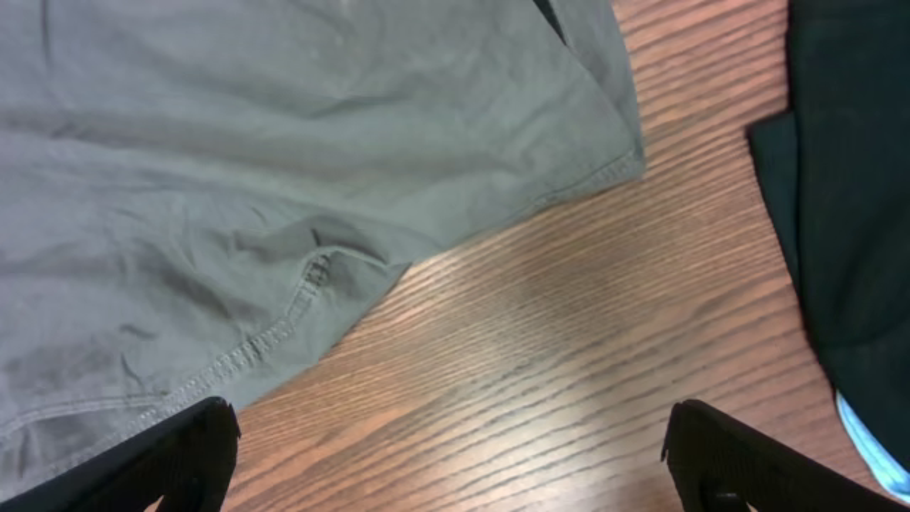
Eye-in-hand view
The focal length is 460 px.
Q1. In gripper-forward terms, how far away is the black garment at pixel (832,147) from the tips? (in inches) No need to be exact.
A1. 6 in forward.

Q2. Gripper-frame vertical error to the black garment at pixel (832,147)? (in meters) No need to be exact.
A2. Go 0.03 m up.

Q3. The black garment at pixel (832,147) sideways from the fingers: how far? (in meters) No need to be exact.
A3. Should be 0.18 m right.

